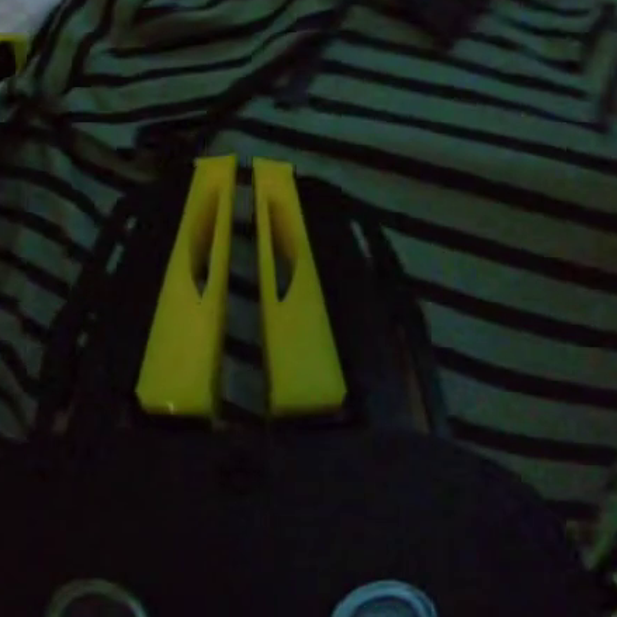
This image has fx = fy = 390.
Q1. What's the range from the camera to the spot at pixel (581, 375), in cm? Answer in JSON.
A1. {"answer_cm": 22.8}

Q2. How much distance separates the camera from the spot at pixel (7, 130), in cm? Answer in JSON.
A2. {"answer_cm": 24.6}

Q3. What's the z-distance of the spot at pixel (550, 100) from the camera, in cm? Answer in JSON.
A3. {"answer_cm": 23.9}

